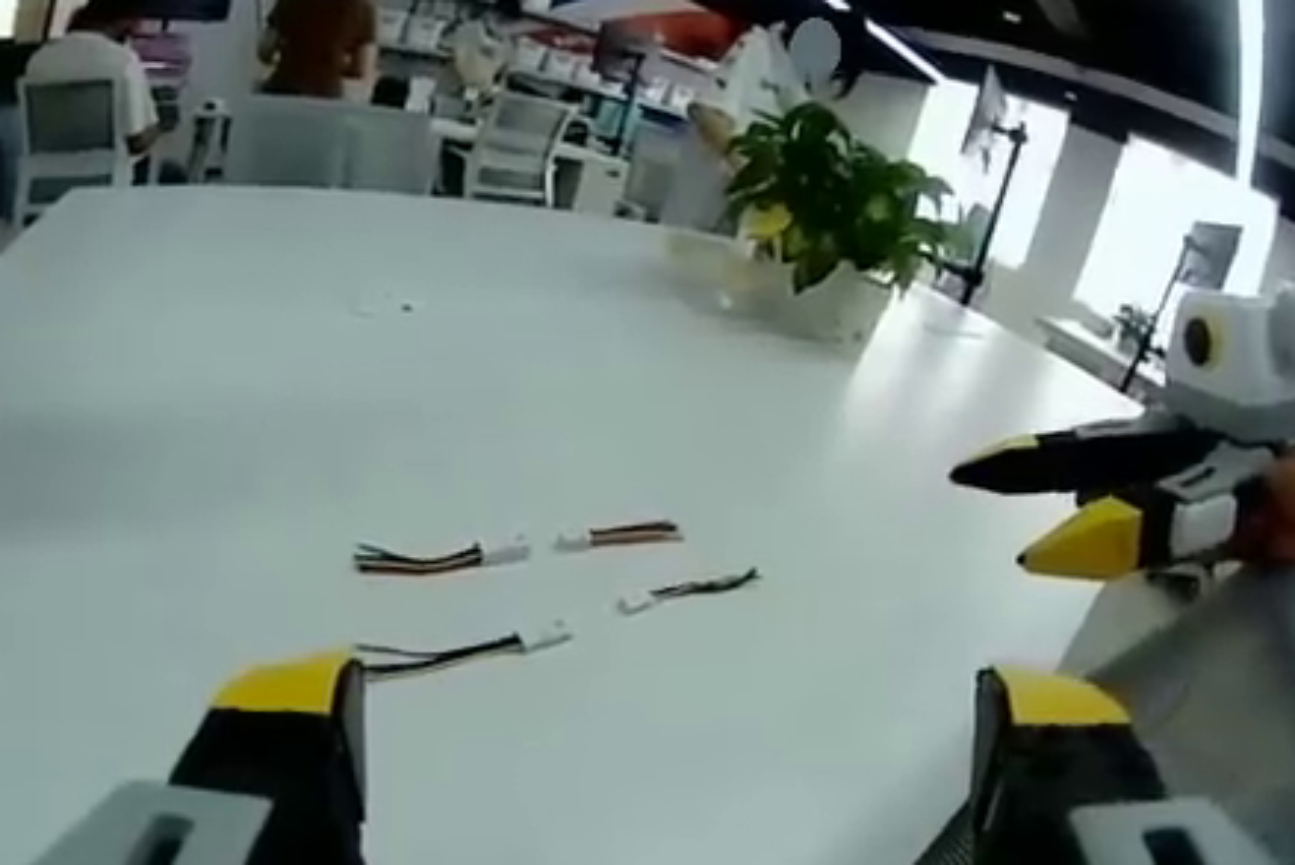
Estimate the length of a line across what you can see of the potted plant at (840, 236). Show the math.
Physical size: about 30.3 cm
Opposite edges: (736, 169), (910, 281)
Size in the image = sqrt((910 - 736)^2 + (281 - 169)^2) = 207 px
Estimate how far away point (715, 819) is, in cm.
20.6
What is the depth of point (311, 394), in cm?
39.3
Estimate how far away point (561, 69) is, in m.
5.104
